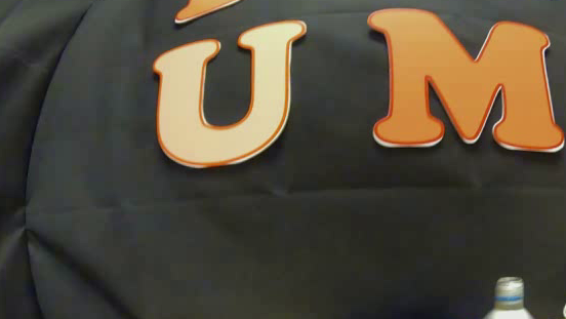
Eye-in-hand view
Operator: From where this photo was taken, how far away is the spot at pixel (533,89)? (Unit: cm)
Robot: Roughly 48.9 centimetres.
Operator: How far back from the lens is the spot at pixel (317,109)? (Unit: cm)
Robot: Roughly 59.5 centimetres.
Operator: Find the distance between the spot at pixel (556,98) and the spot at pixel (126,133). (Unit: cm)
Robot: Roughly 87.5 centimetres.
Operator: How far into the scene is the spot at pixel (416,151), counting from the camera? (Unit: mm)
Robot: Roughly 540 millimetres.
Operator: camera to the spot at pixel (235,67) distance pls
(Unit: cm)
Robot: Roughly 65.3 centimetres.
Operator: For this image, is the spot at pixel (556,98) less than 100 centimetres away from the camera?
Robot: Yes.
